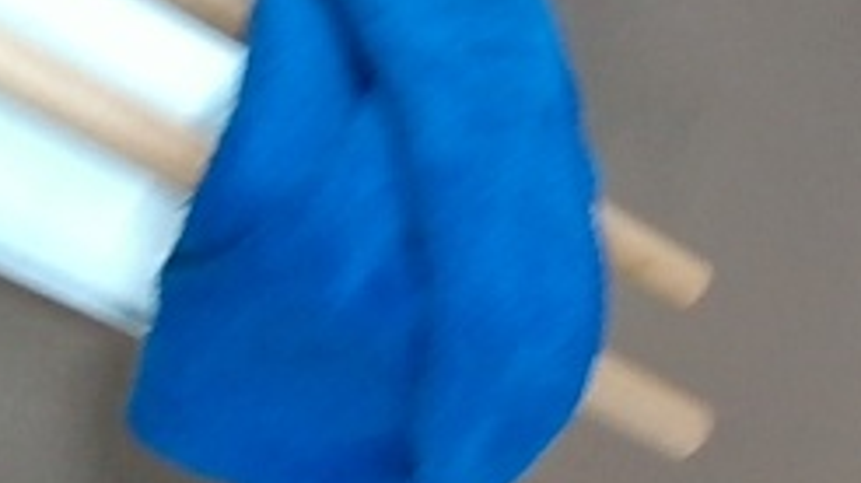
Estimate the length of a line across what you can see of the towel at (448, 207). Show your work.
Real size: about 9.0 cm
Edges: (226, 131), (600, 259)
Size in pixels = sqrt((600 - 226)^2 + (259 - 131)^2) = 395 px
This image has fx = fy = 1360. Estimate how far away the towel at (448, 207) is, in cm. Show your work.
Distance = focal length * real size / size in pixels = 1360 * 9.0 / 395 = 31.0 cm
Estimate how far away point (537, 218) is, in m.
0.31
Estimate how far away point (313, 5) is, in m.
0.32
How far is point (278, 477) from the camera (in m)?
0.33
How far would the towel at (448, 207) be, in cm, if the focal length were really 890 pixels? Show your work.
Distance = focal length * real size / size in pixels = 890 * 9.0 / 395 = 20.3 cm
